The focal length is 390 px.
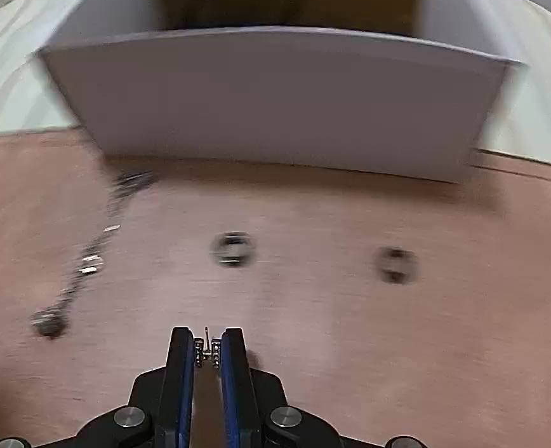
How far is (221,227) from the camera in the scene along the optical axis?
15.6 centimetres

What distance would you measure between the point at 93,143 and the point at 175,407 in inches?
5.52

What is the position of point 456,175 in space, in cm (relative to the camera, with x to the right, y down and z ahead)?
(8.1, -2.2, 16.0)

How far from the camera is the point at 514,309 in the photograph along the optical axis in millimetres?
135

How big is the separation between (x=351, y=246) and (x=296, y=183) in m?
0.037

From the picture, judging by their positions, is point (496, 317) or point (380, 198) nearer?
point (496, 317)

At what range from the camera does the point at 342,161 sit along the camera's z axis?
16.3 cm

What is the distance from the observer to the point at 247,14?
186mm

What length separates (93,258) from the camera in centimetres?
15.0

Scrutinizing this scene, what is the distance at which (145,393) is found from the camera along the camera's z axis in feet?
0.272

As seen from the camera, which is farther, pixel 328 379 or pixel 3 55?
pixel 3 55

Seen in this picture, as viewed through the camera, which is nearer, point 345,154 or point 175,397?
point 175,397

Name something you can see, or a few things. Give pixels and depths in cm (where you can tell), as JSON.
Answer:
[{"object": "pink cloth", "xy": [336, 412], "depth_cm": 12.0}, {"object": "silver chain", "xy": [87, 263]}, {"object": "white cardboard box", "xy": [272, 107], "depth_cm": 14.1}, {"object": "small silver earring", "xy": [207, 347], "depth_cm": 13.1}]

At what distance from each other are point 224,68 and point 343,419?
0.125 m

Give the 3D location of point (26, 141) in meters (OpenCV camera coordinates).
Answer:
(-0.140, -0.050, 0.188)

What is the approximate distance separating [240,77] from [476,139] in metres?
0.094

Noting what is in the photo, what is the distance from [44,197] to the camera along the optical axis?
6.56 inches

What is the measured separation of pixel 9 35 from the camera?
0.260 meters
